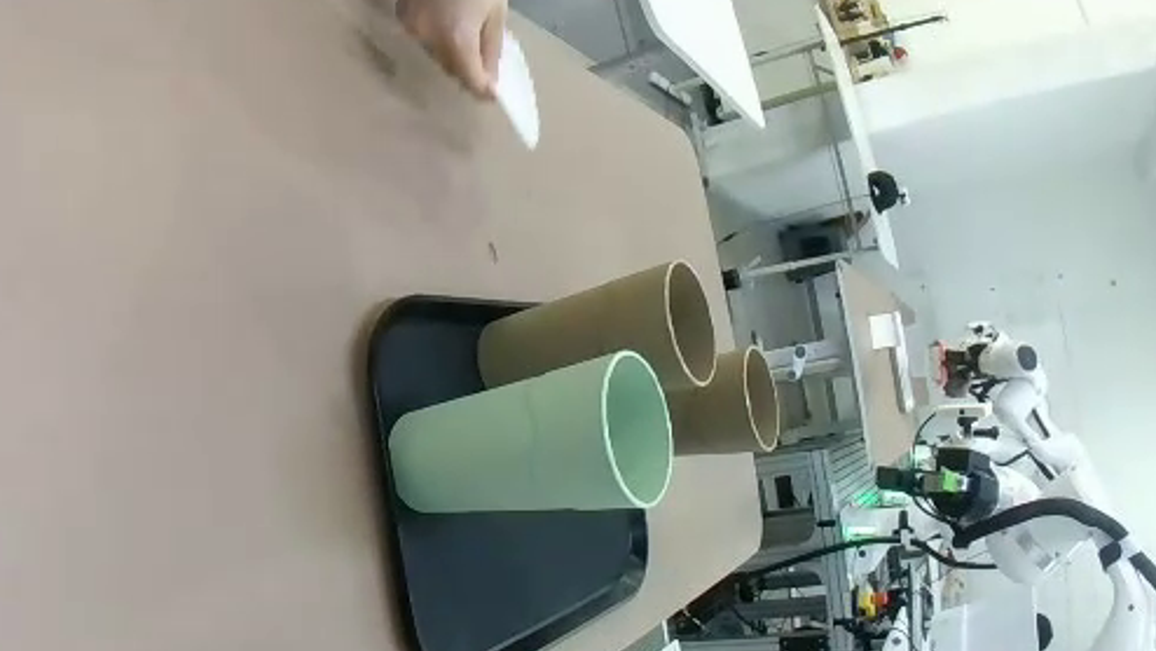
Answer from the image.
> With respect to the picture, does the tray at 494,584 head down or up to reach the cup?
Up.
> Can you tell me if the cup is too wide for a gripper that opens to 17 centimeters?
No.
